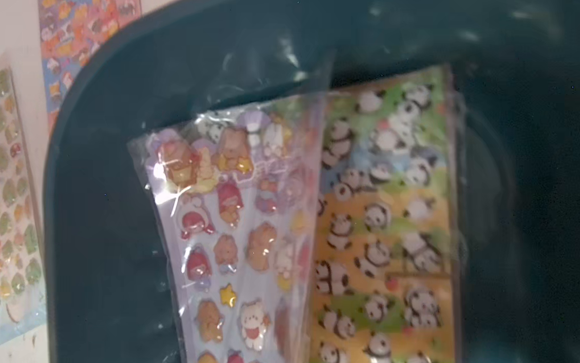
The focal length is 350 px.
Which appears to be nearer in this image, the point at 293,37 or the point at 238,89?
the point at 293,37

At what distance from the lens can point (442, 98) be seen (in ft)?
0.374

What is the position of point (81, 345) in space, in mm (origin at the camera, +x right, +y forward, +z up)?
(-77, 121, -57)

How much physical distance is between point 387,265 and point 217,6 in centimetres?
9.1

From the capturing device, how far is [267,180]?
13.7 cm

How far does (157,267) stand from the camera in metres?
0.148

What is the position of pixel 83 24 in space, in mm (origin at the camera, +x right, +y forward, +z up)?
(-141, 245, 98)

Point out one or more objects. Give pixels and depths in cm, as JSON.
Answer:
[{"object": "purple sheet", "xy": [235, 261], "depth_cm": 14.2}, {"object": "panda sheet", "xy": [385, 261], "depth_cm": 11.7}]

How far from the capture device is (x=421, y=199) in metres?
0.115

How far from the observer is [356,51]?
0.371 feet

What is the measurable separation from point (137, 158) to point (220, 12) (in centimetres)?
6.9

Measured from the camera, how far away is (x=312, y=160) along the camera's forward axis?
127 mm

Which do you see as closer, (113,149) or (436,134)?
(436,134)

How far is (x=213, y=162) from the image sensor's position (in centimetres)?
14.3

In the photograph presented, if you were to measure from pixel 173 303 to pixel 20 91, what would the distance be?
229 mm

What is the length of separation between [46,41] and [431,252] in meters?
0.293

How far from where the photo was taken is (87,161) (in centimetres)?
12.8

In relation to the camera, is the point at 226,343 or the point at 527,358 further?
the point at 226,343
